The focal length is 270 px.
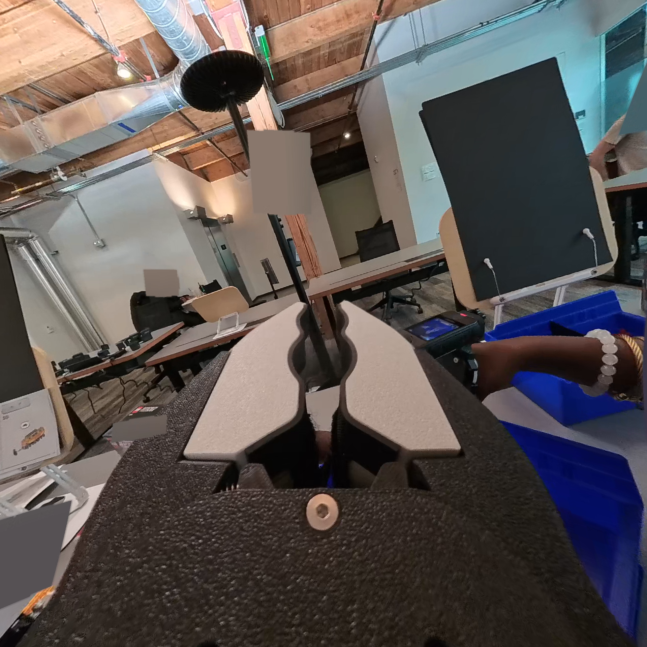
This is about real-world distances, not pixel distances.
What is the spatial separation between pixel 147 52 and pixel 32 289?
415.9 cm

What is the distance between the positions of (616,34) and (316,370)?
6180 millimetres

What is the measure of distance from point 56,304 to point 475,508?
249.56 inches

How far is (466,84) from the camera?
3965mm

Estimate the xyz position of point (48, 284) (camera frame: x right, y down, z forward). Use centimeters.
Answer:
(-448.8, -64.0, 442.8)

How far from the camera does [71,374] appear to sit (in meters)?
1.898

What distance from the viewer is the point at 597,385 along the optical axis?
0.287 m

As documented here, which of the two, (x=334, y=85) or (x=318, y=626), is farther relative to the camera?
(x=334, y=85)

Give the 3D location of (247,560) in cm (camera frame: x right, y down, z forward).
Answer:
(-1.2, 3.9, 4.4)

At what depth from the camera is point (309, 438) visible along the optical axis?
363 millimetres

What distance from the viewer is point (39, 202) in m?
4.006

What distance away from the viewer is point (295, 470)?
32.9cm

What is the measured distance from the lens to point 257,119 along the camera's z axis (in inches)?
94.04

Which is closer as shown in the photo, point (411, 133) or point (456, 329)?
point (456, 329)

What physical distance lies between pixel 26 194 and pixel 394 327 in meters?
4.927

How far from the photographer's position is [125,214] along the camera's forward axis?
14.160ft

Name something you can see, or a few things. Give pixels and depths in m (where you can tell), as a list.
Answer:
- forearm (546, 360): 0.293 m
- instruction page (27, 431): 0.507 m
- stand (507, 183): 0.573 m
- bin (577, 406): 0.421 m
- orange lego model (36, 596)

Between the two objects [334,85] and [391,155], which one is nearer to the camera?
[334,85]
